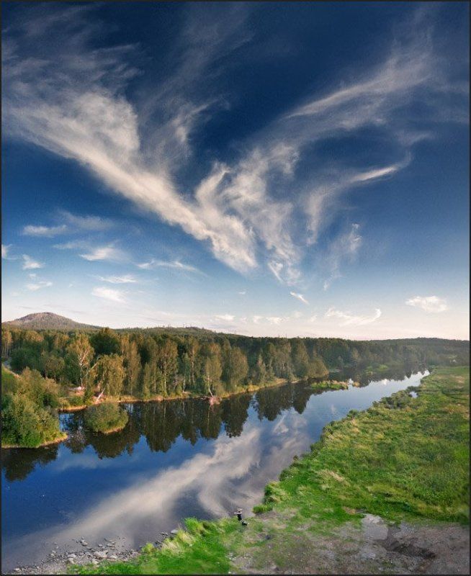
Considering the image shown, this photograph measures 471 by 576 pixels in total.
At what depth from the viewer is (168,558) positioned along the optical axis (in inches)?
627

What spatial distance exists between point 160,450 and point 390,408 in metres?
30.9

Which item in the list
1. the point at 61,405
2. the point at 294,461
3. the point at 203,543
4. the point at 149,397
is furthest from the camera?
the point at 149,397

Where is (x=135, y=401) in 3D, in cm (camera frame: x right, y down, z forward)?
(-1738, 1976, 5875)

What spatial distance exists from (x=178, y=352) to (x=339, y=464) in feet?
167

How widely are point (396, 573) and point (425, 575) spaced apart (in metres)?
1.01

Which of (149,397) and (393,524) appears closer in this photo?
(393,524)

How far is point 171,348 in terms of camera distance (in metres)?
67.2

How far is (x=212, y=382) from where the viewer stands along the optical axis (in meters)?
65.0

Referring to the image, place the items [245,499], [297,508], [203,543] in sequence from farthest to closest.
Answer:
[245,499]
[297,508]
[203,543]

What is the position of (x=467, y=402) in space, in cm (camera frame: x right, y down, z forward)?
(698, 345, 1013)

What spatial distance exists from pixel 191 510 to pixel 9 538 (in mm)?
11171

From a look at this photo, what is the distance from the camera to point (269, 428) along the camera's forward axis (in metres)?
46.5

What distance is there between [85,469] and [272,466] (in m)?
17.7

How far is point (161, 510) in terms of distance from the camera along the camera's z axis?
2442 cm

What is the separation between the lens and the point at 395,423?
116 feet

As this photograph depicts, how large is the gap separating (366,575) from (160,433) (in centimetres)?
3471

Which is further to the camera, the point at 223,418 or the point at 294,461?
the point at 223,418

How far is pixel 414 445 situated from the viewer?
24.8 metres

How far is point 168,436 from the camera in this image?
139 feet

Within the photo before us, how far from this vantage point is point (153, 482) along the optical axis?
29.5 m

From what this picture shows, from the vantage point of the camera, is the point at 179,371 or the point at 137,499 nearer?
the point at 137,499

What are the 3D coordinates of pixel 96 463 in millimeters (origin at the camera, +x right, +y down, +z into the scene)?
(-13695, 17323, 33312)
